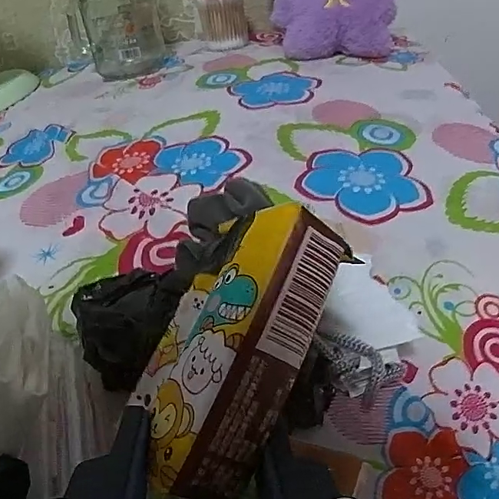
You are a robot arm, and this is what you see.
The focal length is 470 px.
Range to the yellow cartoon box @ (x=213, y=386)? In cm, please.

10.0 centimeters

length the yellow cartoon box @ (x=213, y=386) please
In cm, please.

7.0 centimeters

